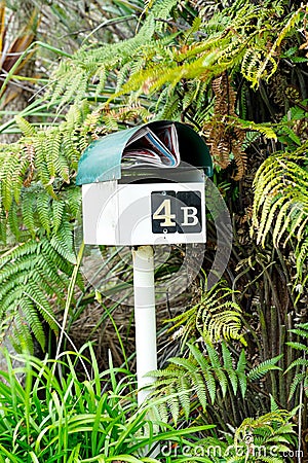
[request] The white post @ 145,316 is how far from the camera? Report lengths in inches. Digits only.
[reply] 95.2
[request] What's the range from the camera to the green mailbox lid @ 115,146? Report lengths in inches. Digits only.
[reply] 88.8
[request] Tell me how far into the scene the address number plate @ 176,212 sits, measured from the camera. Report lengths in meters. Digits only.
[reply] 2.321
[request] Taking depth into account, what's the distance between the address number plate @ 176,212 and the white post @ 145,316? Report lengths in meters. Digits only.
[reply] 0.288
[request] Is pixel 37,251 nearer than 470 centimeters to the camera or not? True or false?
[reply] true
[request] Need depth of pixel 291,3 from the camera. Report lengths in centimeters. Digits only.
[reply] 244.5
